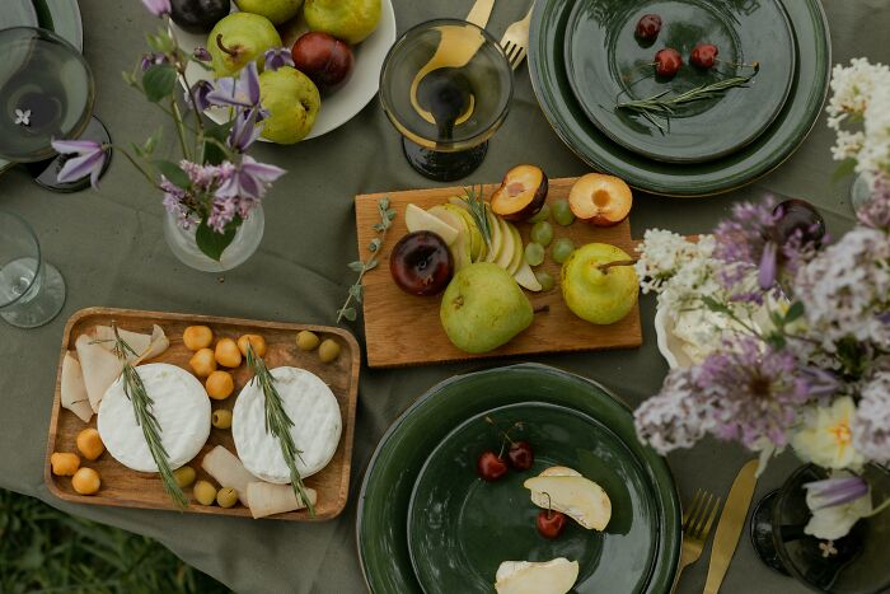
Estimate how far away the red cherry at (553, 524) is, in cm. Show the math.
Edge pixels: (536, 523), (566, 523)
Physical span ≈ 3.7 cm
Apparent span = 566 - 536 = 30 px
Focal length ≈ 890 px
Depth = focal length * physical span / apparent span = 890 * 3.7 / 30 = 109.8 cm
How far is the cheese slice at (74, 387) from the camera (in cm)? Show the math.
Edge pixels: (66, 352), (86, 423)
Physical span ≈ 9.2 cm
Apparent span = sqrt((86 - 66)^2 + (423 - 352)^2) = 74 px
Depth = focal length * physical span / apparent span = 890 * 9.2 / 74 = 110.6 cm
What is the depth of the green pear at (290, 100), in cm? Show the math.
Edge pixels: (290, 66), (290, 144)
Physical span ≈ 9.2 cm
Apparent span = 144 - 66 = 78 px
Depth = focal length * physical span / apparent span = 890 * 9.2 / 78 = 105.0 cm
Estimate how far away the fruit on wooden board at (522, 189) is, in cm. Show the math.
Edge pixels: (492, 194), (547, 194)
Physical span ≈ 6.9 cm
Apparent span = 547 - 492 = 55 px
Depth = focal length * physical span / apparent span = 890 * 6.9 / 55 = 111.7 cm
